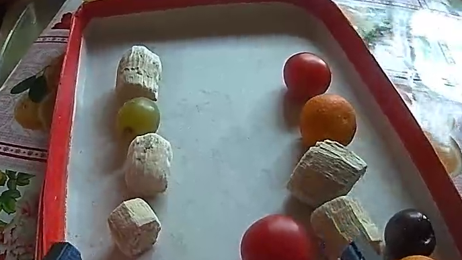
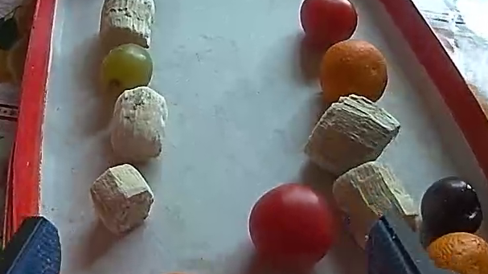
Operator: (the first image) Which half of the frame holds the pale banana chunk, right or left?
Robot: right
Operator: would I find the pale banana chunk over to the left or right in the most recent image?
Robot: right
